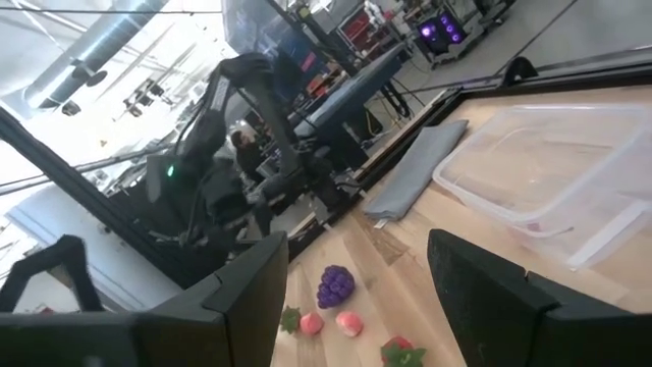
How far in the gripper's pointing direction does the produce at x=338, y=281 lie beyond the fingertips? (in m) -> 0.30 m
camera to the strawberry at x=399, y=353 distance pls
(in m) -> 0.30 m
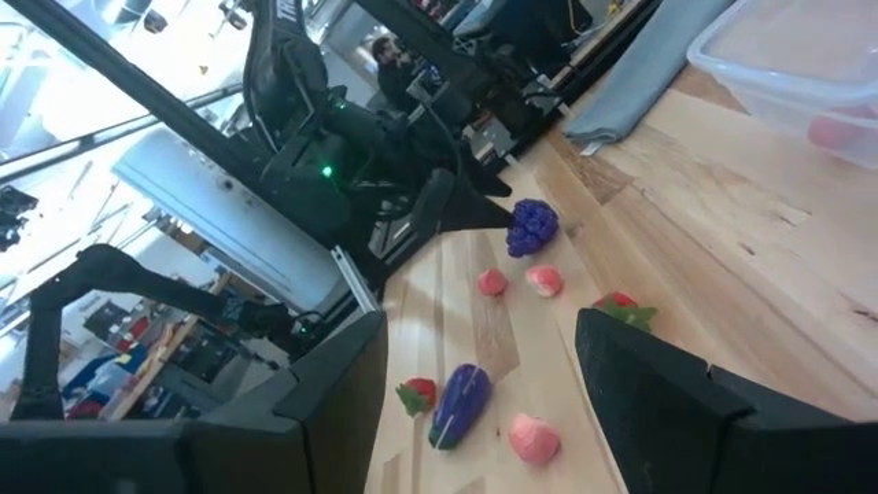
How far in the gripper's pointing direction does the strawberry at x=416, y=391 lie beyond the fingertips? (in m) -> 0.26 m
camera to the purple eggplant distance pls
(in m) -> 0.37 m
